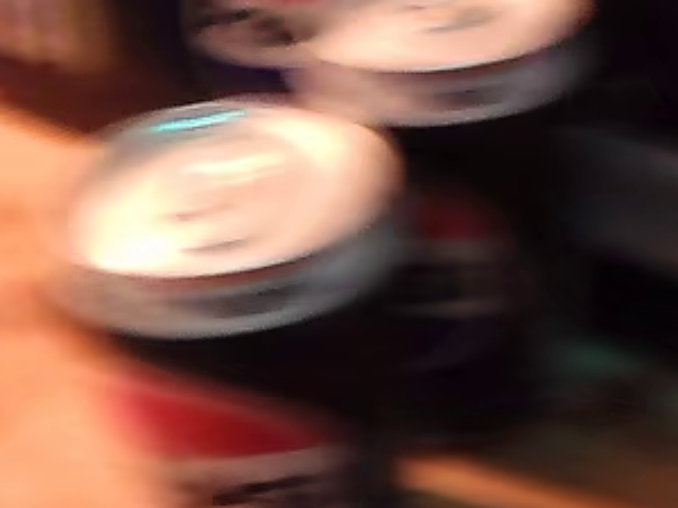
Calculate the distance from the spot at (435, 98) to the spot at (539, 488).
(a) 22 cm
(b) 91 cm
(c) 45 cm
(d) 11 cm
(d) 11 cm
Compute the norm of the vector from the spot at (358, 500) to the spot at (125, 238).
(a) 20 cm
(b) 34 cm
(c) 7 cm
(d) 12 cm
(c) 7 cm
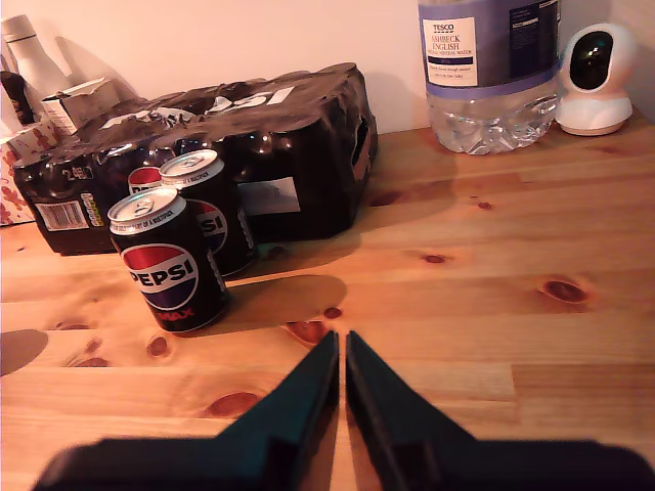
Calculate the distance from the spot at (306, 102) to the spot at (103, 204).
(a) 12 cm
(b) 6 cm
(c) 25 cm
(c) 25 cm
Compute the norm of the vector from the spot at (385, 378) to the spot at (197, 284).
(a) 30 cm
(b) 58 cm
(a) 30 cm
